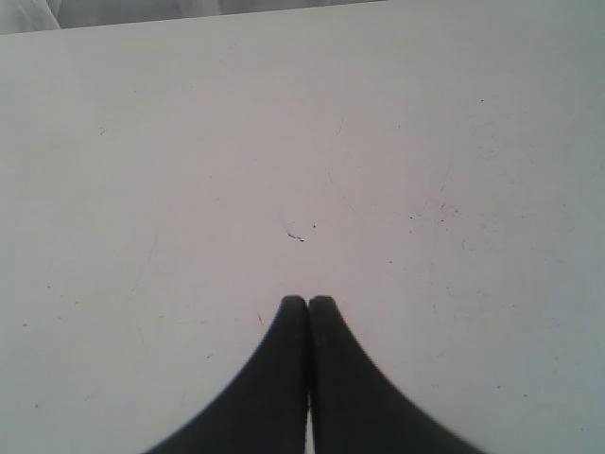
closer one (the point at (429, 52), the point at (157, 167)) = point at (157, 167)
distance from the point at (319, 134) to the point at (429, 52) (centimeters) = 19.2
measured depth of the point at (319, 134) (centimeters) = 41.7
nearest pick (the point at (146, 323), the point at (269, 130)) = point at (146, 323)
the point at (539, 116)-the point at (209, 23) closer to camera = point at (539, 116)
